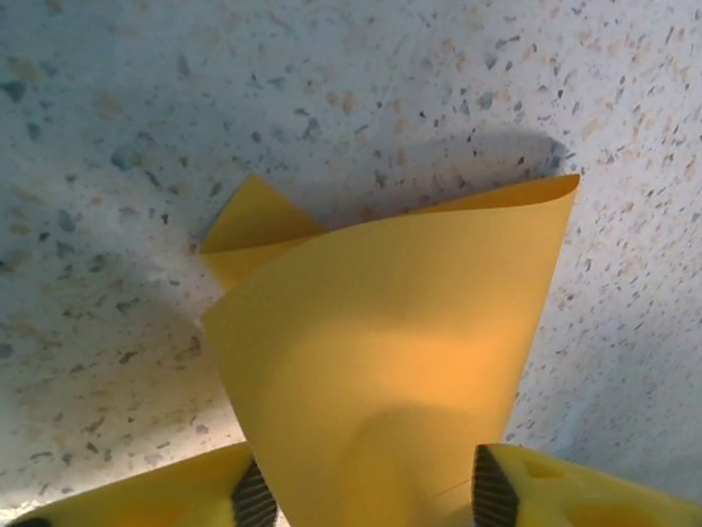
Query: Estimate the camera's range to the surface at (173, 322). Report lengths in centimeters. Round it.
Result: Approximately 9cm
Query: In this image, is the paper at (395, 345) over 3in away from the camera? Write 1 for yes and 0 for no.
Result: 1
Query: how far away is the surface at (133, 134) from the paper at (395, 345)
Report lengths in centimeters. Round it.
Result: Approximately 6cm
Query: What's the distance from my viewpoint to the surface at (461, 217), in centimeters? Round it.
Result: Approximately 10cm
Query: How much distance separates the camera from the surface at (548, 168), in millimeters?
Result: Approximately 116mm
